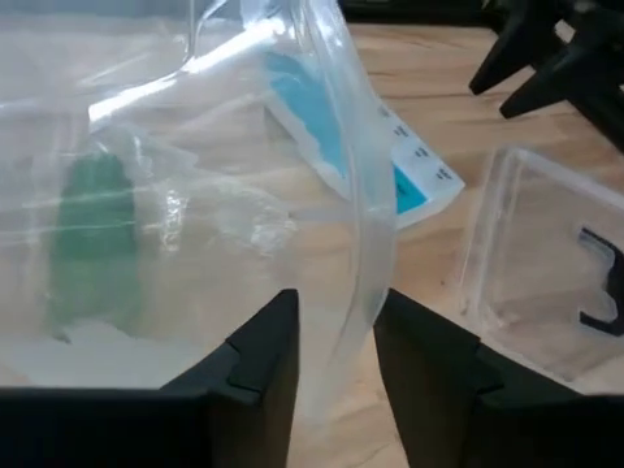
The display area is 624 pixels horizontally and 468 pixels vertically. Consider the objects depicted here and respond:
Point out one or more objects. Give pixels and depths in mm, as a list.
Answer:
- dark green bandage [96,241]: 255 mm

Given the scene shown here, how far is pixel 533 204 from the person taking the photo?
395 mm

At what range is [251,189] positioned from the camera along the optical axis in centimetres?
31.5

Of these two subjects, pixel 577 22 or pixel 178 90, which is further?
pixel 178 90

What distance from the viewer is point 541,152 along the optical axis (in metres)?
0.452

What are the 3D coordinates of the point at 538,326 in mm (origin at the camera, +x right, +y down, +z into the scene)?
(162, 67, 310)

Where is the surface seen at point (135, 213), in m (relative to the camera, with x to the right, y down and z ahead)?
(-0.118, -0.013, 0.275)

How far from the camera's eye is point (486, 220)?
0.364 metres

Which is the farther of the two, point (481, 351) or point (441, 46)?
point (441, 46)

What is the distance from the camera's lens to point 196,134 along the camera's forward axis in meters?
0.335

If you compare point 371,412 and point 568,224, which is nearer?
point 371,412

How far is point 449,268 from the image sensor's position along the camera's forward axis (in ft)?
1.051

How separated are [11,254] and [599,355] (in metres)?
0.396

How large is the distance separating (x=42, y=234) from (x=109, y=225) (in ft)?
0.129

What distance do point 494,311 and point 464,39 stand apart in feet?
1.385

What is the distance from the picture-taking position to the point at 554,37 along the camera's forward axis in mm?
323

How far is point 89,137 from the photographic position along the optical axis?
30.4 centimetres

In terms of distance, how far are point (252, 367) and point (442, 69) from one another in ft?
1.709
